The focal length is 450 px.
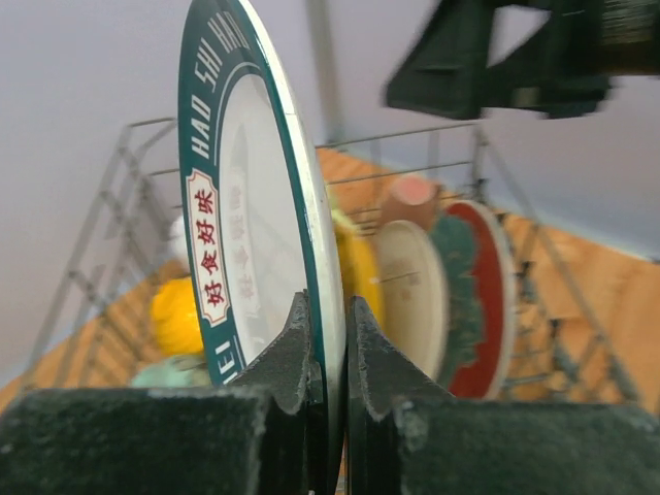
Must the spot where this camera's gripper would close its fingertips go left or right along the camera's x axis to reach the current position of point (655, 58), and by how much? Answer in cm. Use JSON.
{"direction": "right", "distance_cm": 13.5}

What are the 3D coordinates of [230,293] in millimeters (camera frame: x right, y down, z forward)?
(-55, 26, 250)

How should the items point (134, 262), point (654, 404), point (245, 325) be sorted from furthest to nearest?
1. point (134, 262)
2. point (654, 404)
3. point (245, 325)

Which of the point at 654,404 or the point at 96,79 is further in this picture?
the point at 96,79

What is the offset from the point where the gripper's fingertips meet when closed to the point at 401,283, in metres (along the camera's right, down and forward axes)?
(0.071, 0.018, 0.306)

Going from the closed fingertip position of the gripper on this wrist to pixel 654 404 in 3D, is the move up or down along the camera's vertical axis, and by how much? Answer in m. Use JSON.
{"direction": "down", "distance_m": 0.158}

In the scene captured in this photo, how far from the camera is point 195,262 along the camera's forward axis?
262mm

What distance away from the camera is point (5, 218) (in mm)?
567

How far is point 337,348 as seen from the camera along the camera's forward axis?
98mm

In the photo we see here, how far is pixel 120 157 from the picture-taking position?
653 mm

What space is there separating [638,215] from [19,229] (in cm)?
88.3

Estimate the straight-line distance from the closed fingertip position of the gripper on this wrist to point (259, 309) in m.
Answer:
0.087

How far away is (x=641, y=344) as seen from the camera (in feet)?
1.768

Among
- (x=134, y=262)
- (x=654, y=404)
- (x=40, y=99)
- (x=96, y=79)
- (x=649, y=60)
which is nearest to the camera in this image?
(x=649, y=60)

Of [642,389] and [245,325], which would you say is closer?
[245,325]

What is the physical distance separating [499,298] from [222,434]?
0.392 m

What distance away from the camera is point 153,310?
0.560m

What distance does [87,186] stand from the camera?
63.2 cm

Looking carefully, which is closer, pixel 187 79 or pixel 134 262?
pixel 187 79

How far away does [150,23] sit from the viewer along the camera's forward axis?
0.617m

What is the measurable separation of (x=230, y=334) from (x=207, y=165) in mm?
93

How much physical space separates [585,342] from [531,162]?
321mm

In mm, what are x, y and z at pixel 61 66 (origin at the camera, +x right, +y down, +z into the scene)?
(-332, -224, 555)

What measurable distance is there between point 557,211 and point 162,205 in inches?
26.27

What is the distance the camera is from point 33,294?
0.627 meters

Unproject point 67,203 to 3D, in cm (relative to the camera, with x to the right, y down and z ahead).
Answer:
(-36.2, -6.0, 61.9)

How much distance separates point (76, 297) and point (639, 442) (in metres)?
0.766
